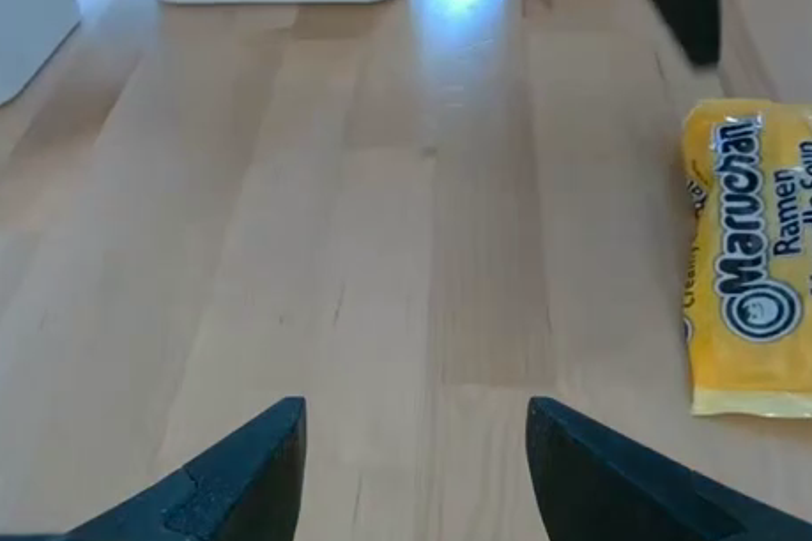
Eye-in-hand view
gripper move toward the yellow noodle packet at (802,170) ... 15 cm to the right / 4 cm up / 12 cm forward
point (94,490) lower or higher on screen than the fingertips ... lower
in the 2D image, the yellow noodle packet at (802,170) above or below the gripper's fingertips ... above
